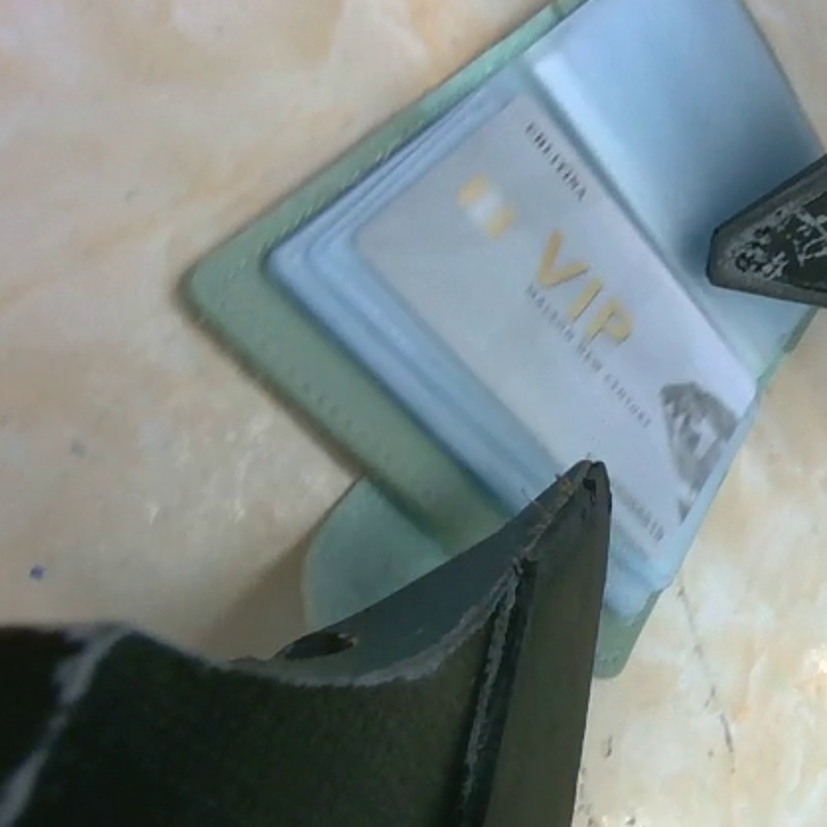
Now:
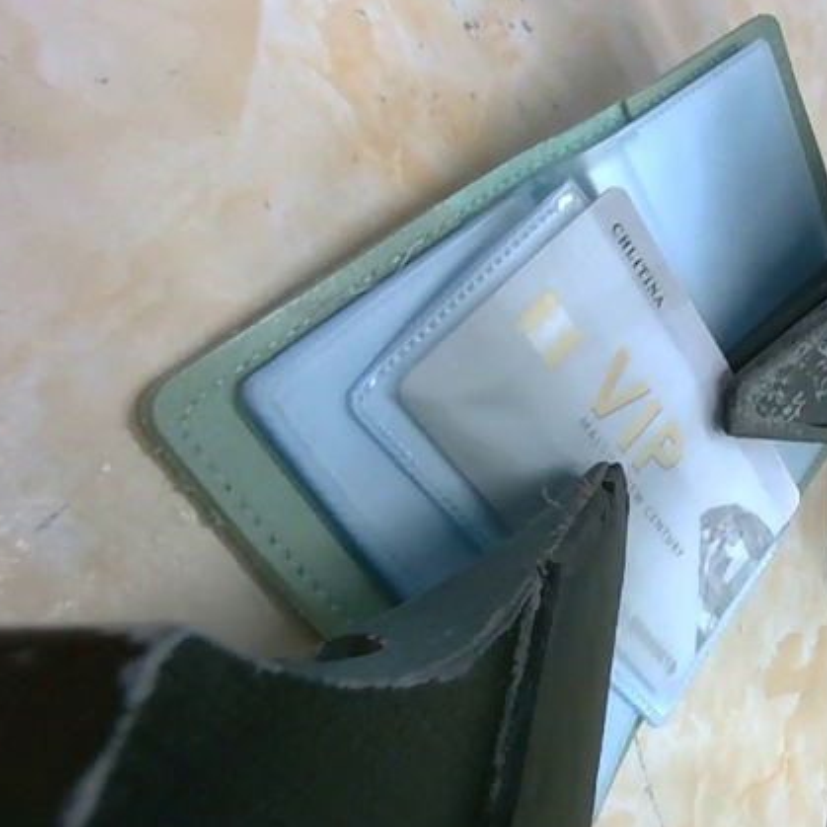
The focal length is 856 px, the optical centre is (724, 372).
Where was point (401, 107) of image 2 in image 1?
[472, 47]
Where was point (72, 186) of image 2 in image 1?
[193, 104]
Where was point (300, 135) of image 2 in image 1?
[379, 69]
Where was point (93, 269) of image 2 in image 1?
[207, 164]
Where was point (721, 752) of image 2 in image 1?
[784, 636]
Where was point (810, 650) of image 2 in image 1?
out of view
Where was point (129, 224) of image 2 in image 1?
[235, 132]
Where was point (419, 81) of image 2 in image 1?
[490, 26]
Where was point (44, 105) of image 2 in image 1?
[175, 46]
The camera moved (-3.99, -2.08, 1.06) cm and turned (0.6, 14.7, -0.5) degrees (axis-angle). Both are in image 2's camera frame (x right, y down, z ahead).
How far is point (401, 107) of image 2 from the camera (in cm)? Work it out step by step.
Same point in image 1: (472, 47)
Lens distortion: small
Without the rotation = (472, 47) rotated by (-0.6, -14.7, 0.5) degrees = (213, 16)
Parallax in x = 213 - 401 = -188 px
Pixels from centre = 213 - 724 = -511 px
Depth = (focal length × move right - pixels from centre × move ahead) / parallax = (856 × (-3.99) - (-511) × 1.06) / (-188) = (-3415.44 - (-541.66)) / (-188) = -2873.78 / (-188) = 15.3 cm
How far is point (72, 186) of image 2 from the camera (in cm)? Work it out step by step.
Same point in image 1: (193, 104)
Lens distortion: too large to triangulate
Depth ≈ 10.0 cm
